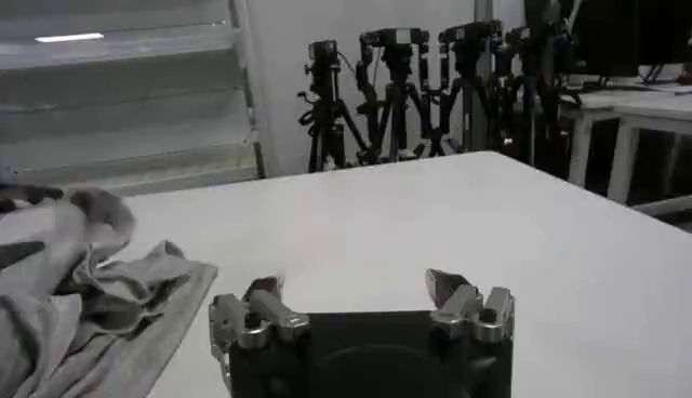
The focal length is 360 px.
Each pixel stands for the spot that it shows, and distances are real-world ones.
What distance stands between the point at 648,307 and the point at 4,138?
1.724 metres

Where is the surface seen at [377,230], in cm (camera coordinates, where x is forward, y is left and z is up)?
(44.5, -3.4, -3.1)

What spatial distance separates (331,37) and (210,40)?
70.0cm

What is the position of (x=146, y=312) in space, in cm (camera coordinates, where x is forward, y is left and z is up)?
(31.7, 18.2, -9.4)

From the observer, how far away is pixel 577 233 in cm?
38.9

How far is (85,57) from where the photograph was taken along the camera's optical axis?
0.903m

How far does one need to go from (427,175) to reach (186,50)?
2.508ft

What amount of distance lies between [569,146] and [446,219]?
1.143 meters

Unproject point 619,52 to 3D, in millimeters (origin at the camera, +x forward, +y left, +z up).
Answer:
(1296, -983, 561)

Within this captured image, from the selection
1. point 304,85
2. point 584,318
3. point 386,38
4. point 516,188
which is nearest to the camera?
point 584,318

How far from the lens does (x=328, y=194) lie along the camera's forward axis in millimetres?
589

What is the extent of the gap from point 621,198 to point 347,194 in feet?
3.522

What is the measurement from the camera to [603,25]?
1309mm

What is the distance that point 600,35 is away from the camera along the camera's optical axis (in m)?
1.334

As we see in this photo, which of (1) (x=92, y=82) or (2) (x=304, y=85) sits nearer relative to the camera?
(1) (x=92, y=82)

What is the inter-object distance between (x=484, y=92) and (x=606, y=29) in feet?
1.720

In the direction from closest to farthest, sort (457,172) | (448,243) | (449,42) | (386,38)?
(448,243) < (457,172) < (386,38) < (449,42)

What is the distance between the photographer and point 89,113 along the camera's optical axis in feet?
4.083

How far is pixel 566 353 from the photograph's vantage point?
24.0 cm

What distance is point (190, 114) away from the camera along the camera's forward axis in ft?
4.315

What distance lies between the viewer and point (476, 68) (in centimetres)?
130.2

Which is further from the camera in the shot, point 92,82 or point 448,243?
point 92,82

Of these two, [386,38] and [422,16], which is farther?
[422,16]
